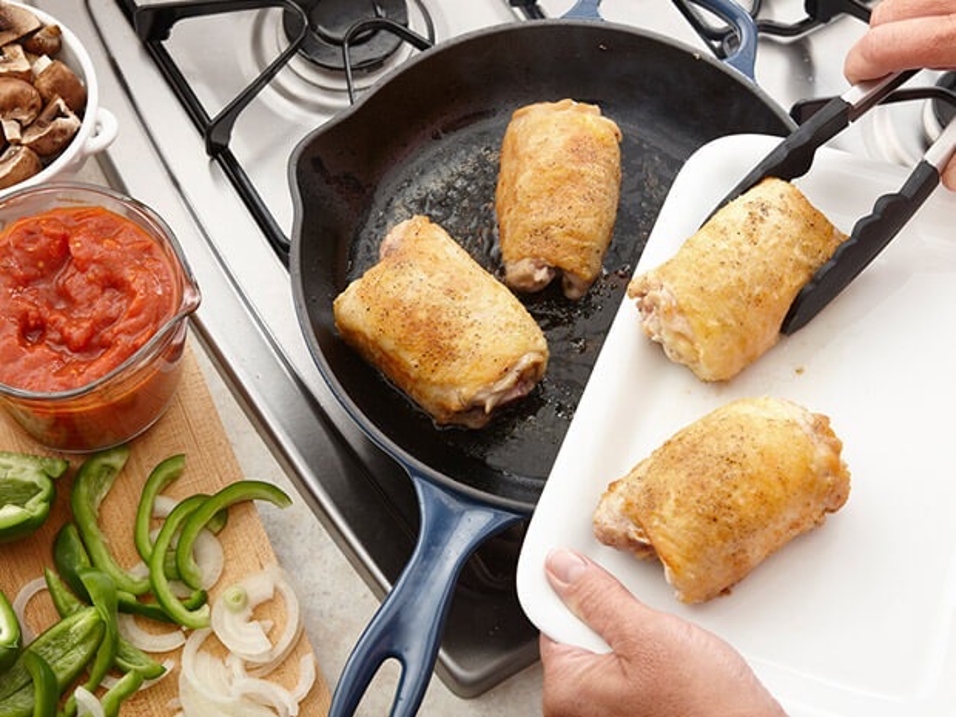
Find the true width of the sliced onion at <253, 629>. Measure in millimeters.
47 millimeters
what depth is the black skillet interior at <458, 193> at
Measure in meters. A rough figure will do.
0.77 meters
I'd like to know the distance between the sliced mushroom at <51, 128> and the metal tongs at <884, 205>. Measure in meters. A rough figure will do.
0.44 meters
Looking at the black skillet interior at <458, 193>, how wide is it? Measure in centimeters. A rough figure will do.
28 centimeters
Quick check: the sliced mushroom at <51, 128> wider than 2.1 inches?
no
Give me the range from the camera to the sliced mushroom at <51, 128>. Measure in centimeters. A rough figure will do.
71 centimeters
